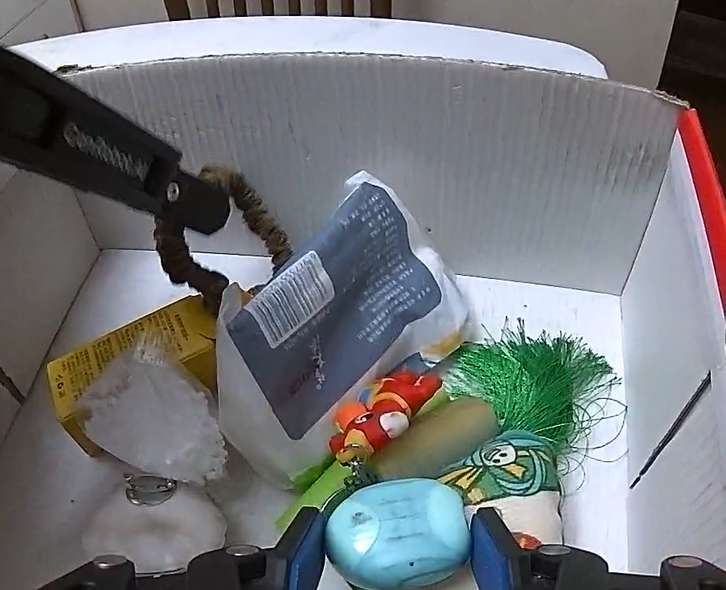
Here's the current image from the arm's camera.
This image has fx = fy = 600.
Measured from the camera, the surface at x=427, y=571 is 4.6 inches away.
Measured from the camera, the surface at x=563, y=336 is 9.6 inches away.
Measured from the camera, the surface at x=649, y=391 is 7.7 inches away.
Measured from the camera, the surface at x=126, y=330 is 8.8 inches away.
